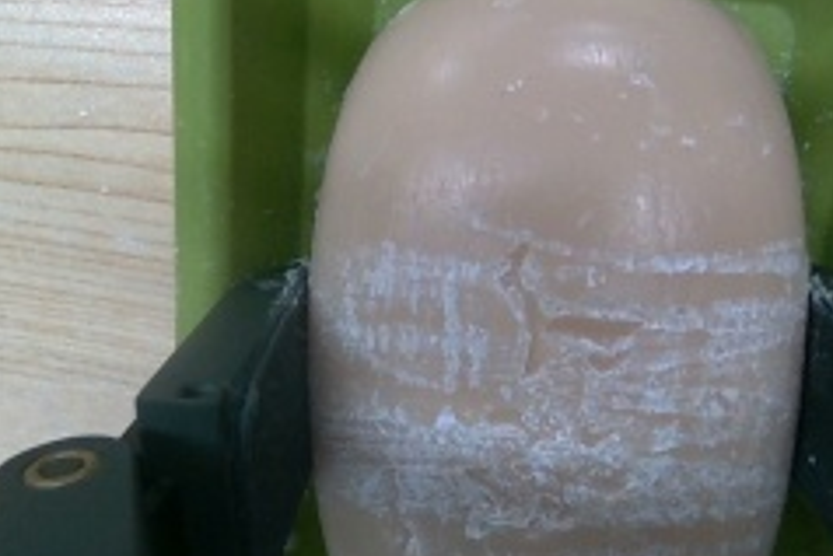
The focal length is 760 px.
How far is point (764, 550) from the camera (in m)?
0.082
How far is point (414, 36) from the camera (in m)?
0.076
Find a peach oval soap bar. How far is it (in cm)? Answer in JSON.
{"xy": [558, 253], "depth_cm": 6.9}
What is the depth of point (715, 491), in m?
0.076
